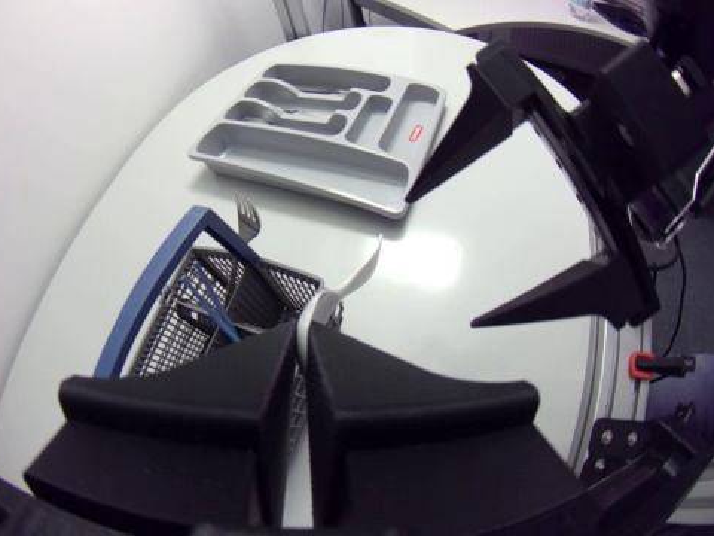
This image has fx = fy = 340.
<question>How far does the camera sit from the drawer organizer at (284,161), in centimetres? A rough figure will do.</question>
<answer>The camera is 51 cm from the drawer organizer at (284,161).</answer>
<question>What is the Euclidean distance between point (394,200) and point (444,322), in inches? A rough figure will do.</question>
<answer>Roughly 7 in in a straight line.</answer>
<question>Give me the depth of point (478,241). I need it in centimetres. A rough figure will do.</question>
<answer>It's about 41 cm away.</answer>
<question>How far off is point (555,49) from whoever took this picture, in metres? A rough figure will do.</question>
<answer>It's roughly 1.52 m from the lens.</answer>
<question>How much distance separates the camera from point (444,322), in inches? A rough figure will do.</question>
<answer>14 in or so.</answer>
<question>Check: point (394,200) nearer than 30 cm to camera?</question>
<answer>no</answer>
